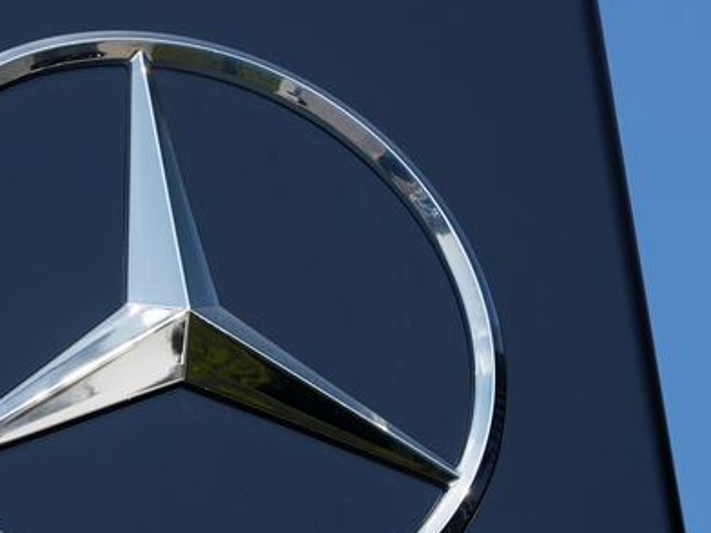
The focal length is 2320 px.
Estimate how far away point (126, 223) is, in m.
3.288
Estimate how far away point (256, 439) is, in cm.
329.2
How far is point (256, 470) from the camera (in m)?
3.262
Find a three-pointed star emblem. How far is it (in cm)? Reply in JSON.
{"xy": [176, 336], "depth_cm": 332.4}
